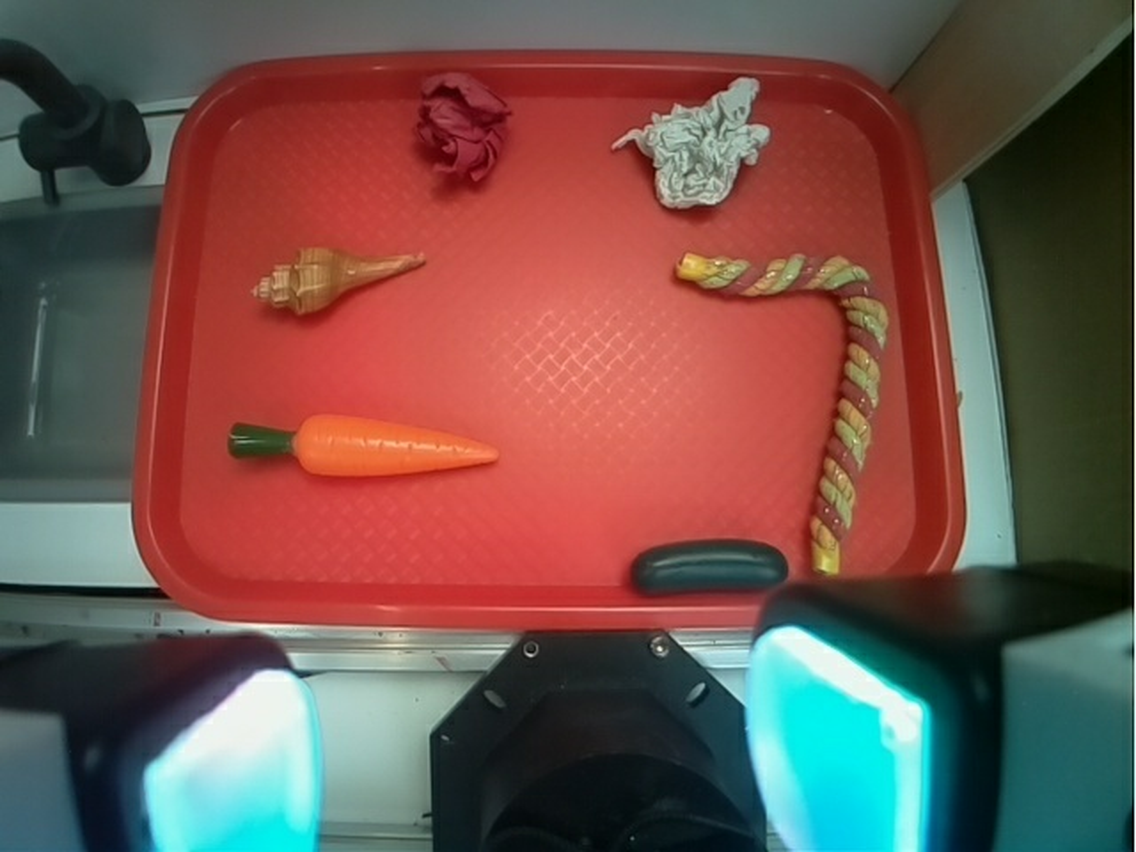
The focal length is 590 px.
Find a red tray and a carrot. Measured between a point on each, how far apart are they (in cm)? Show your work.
Red tray: at (568, 391), depth ~ 29.3 cm
Carrot: at (382, 446), depth ~ 27.6 cm
Offset across the image ~ 9.3 cm
Depth offset = 29.3 - 27.6 = 1.7 cm
Distance = sqrt(offset across the image**2 + depth offset**2) = sqrt(9.3**2 + 1.7**2) = 9.5 cm
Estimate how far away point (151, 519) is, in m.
0.27
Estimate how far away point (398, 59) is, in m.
0.30
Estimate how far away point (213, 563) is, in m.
0.28
